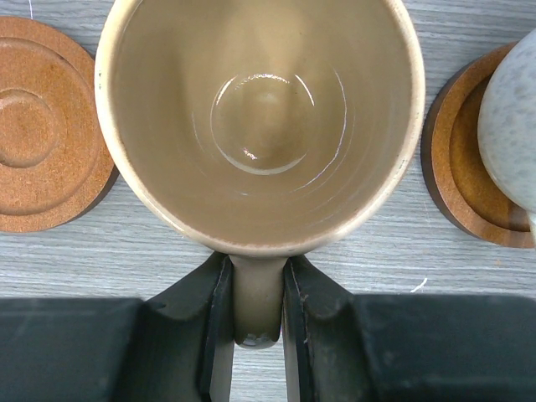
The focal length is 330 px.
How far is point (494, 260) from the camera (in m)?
0.189
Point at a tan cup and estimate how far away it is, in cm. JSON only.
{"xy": [261, 121], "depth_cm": 15.3}
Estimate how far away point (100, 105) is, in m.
0.084
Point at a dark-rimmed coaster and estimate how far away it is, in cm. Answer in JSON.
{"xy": [462, 188], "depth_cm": 17.5}
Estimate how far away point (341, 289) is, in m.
0.086
